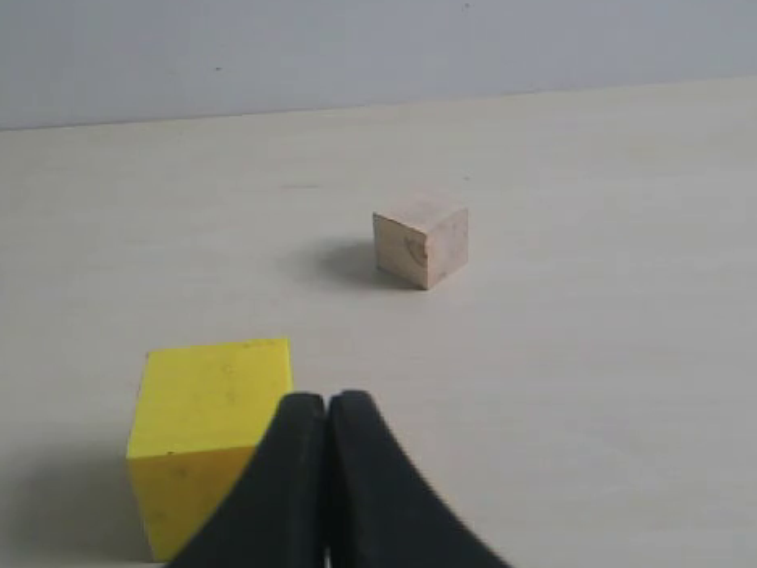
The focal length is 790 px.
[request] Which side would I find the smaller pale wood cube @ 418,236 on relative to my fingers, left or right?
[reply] right
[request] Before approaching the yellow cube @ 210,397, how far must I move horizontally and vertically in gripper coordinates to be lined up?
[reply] 4.1cm left, 9.6cm down
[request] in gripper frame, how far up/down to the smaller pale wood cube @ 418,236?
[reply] 8.2cm down
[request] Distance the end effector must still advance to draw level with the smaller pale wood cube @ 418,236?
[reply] 30.9cm
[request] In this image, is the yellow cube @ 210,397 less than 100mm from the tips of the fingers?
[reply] no
